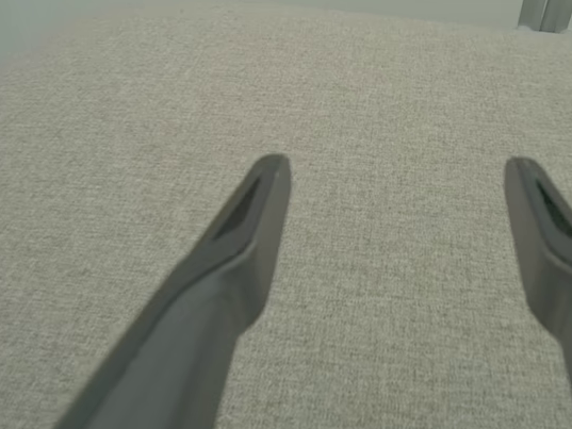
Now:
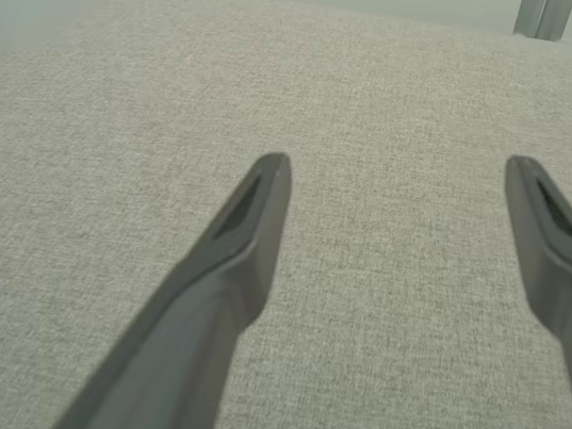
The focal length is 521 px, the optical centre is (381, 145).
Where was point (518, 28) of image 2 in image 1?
[522, 20]
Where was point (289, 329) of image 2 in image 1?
[307, 367]
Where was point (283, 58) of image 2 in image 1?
[286, 67]
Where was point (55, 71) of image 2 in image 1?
[50, 94]
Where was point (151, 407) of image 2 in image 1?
on the gripper
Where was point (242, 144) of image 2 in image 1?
[247, 163]
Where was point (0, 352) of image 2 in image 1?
[1, 407]
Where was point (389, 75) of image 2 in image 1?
[396, 80]
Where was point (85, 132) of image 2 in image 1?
[83, 158]
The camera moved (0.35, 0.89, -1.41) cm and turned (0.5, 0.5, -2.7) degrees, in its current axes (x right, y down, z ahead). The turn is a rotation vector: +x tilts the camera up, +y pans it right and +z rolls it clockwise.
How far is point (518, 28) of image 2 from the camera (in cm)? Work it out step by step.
Same point in image 1: (522, 20)
Lens distortion: small
Corrected for the turn = (522, 20) rotated by (-0.5, -0.5, 2.7) degrees = (522, 32)
Shift in x = 522 - 518 = 4 px, too small to triangulate
Depth by eye ≈ 76.5 cm
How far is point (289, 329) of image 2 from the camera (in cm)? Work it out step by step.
Same point in image 1: (307, 367)
Lens distortion: small
Corrected for the turn = (307, 367) rotated by (-0.5, -0.5, 2.7) degrees = (292, 369)
Shift in y = 369 - 329 = 40 px
Pixels from centre = 369 - 145 = 224 px
Depth = (focal length × move down - pixels from centre × move ahead) / shift = (521 × 0.89 - 224 × (-1.41)) / 40 = (463.69 - (-315.84)) / 40 = 779.53 / 40 = 19.5 cm
